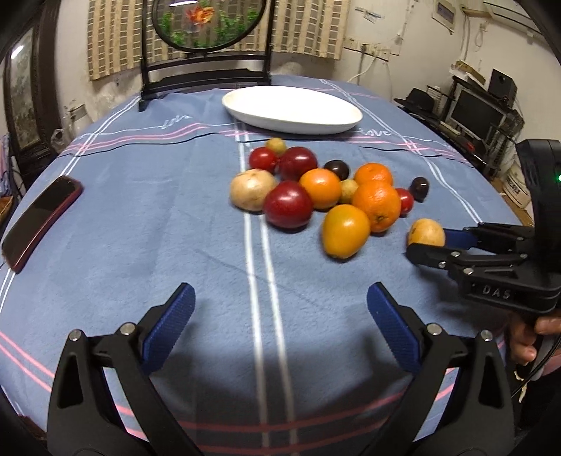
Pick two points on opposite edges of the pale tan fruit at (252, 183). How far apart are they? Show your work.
Physical size ≈ 3.9 cm
Endpoints: (239, 208), (261, 169)
Apparent size = √((261 - 239)² + (208 - 169)²) = 45 px
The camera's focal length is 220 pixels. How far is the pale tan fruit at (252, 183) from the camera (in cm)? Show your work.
Distance from the camera = focal length × physical size / apparent size = 220 × 3.9 / 45 = 19.1 cm
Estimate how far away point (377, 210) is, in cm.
16.5
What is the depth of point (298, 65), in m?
1.01
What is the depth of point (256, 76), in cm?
50.0
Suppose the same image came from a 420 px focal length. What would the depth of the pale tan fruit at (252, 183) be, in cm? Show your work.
Distance from the camera = focal length × physical size / apparent size = 420 × 3.9 / 45 = 36.4 cm
